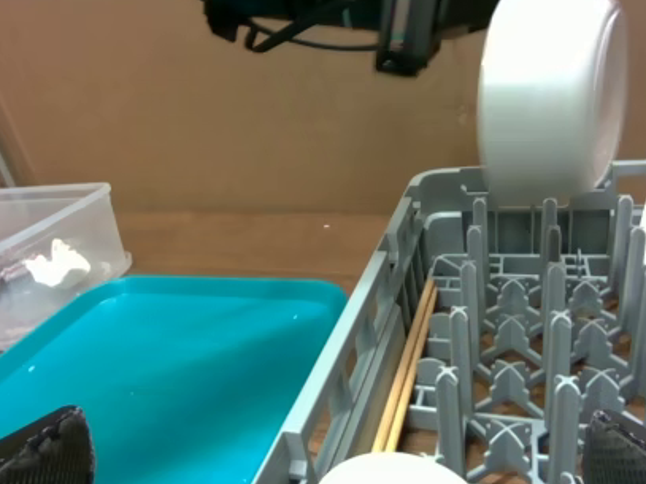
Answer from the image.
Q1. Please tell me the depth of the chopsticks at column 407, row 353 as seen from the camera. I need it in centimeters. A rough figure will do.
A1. 35 cm

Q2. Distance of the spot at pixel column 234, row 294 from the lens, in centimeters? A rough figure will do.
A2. 52 cm

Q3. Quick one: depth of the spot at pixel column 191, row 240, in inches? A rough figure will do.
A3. 27 in

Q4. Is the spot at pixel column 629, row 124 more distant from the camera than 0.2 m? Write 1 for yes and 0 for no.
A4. 1

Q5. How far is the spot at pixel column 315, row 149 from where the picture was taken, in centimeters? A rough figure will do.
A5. 66 cm

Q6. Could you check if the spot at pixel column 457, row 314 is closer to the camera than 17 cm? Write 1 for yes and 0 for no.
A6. 0

